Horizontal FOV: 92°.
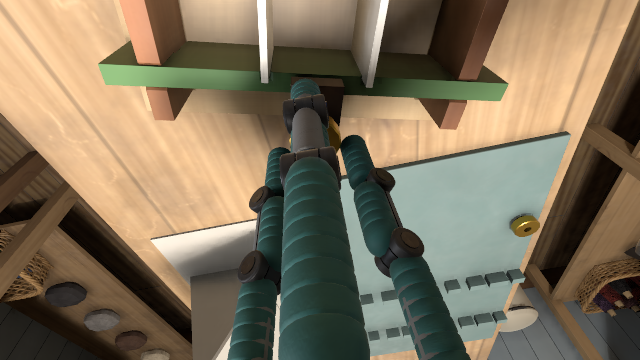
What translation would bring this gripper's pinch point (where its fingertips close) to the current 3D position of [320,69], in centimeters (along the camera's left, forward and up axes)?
(-0.3, 1.1, 4.7)

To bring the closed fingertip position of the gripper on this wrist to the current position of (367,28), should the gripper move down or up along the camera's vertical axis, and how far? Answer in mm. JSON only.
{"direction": "up", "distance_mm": 65}

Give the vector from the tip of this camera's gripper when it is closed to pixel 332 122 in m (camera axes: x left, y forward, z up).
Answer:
(-0.010, -0.004, 0.012)

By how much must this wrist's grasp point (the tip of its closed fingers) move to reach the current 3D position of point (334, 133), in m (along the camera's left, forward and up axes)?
(-0.011, -0.004, 0.006)

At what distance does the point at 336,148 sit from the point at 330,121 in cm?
1.6

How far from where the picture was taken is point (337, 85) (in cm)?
17.3

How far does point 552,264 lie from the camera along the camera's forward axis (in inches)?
79.85

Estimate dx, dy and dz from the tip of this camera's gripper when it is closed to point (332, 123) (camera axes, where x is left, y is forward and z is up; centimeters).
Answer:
(-1.0, -0.6, 1.1)

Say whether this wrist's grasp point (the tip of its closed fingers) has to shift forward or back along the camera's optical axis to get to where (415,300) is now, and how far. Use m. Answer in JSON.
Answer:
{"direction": "back", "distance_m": 0.064}

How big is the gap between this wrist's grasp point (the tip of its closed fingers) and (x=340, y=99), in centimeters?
3.0

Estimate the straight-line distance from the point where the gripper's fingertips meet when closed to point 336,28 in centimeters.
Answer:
9.2

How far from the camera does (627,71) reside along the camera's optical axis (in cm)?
118.4

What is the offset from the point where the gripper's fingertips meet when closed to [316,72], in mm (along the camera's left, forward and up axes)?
(-1, 6, 43)

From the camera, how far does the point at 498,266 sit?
444mm

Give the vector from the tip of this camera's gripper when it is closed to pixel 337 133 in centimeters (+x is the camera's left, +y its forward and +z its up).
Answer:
(-1.3, -0.4, 0.6)

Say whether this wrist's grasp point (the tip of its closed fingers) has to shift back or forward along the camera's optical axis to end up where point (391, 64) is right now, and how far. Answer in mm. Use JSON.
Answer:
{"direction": "forward", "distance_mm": 28}

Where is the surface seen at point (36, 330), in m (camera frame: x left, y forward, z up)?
(1.479, 1.604, -0.785)

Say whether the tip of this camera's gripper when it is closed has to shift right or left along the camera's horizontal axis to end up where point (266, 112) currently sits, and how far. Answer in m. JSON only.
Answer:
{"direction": "left", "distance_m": 0.040}
